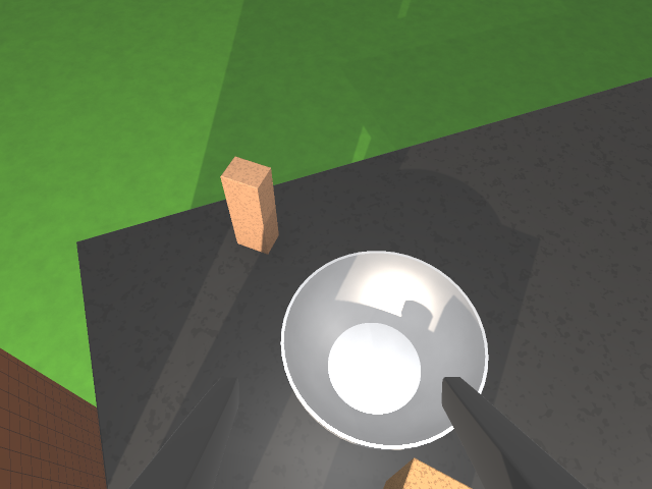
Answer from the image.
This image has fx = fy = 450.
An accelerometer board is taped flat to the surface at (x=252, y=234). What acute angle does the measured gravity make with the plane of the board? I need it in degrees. 0
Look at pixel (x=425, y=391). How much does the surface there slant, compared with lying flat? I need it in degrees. 46
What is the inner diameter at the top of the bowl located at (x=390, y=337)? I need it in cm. 19.7
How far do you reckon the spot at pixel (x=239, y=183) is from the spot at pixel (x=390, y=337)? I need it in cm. 25.0
